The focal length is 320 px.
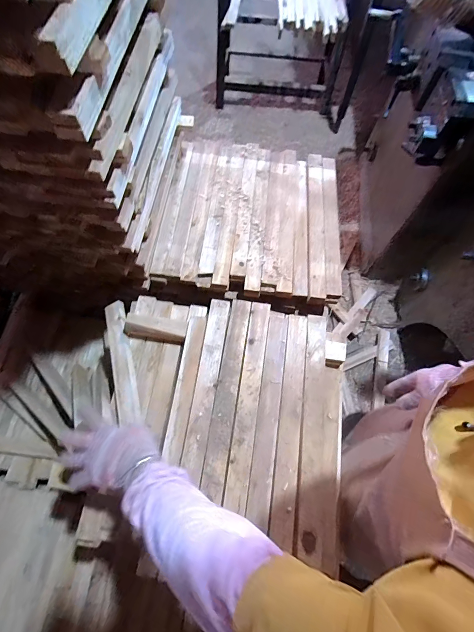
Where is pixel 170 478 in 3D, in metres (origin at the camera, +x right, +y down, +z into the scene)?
(-0.092, 0.225, 0.440)

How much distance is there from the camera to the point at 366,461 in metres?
0.678

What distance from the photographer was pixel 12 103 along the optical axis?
41.8 centimetres

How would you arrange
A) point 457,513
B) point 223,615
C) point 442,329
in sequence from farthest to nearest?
point 442,329
point 223,615
point 457,513

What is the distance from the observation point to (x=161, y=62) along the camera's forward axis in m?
0.717

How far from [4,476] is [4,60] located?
38.49 inches

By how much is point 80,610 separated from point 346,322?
4.034ft

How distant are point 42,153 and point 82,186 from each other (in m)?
0.072

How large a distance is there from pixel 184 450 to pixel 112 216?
471 millimetres

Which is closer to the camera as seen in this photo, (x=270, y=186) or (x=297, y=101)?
(x=270, y=186)

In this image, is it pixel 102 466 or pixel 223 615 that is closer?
pixel 223 615

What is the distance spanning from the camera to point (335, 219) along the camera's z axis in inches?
36.45

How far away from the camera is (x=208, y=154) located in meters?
0.985

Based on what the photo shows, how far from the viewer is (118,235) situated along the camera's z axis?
669 mm

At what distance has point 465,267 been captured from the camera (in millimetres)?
988

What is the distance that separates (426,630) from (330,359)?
0.555 m

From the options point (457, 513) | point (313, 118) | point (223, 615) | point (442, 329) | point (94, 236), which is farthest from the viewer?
point (313, 118)

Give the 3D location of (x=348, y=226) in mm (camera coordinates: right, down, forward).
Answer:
(555, -446, 1583)

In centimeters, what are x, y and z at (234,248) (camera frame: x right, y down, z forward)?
(-0.6, -18.2, 85.9)

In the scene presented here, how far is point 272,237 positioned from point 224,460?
0.572 meters

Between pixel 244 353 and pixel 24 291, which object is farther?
pixel 24 291

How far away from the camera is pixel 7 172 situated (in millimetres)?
525

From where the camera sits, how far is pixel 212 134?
180.1 cm
